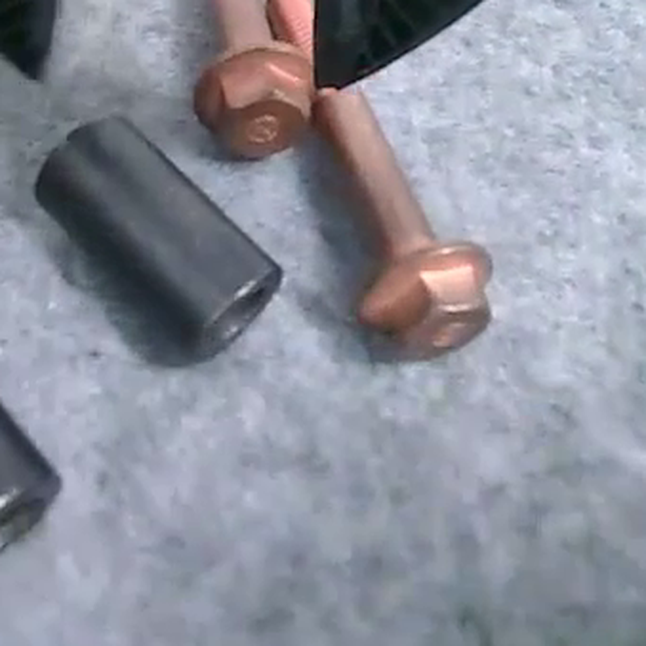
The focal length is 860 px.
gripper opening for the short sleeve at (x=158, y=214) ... 0.7 inches
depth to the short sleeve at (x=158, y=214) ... 4.6 inches
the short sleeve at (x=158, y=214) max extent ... 1.4 inches
